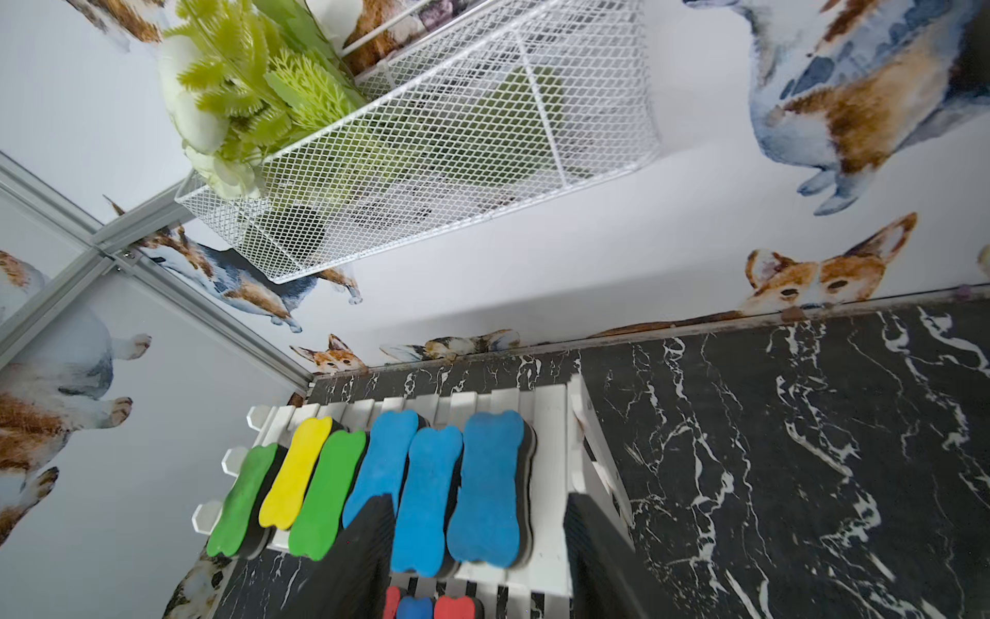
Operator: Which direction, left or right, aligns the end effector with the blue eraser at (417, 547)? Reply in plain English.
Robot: In this image, the blue eraser at (417, 547) sits on the gripper's left.
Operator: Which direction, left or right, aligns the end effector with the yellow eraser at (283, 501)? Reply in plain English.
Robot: In this image, the yellow eraser at (283, 501) sits on the gripper's left.
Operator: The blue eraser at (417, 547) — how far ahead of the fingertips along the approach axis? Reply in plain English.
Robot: The approach depth from the fingertips to the blue eraser at (417, 547) is about 4.8 cm.
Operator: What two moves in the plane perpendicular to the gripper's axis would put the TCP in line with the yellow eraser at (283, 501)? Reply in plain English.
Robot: To line the gripper up with the yellow eraser at (283, 501) in its own frame, it should move 13.8 cm left and 12.2 cm down.
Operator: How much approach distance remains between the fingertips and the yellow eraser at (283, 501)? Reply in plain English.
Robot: Projected onto the approach axis, the distance from the fingertips to the yellow eraser at (283, 501) comes to 9.4 cm.
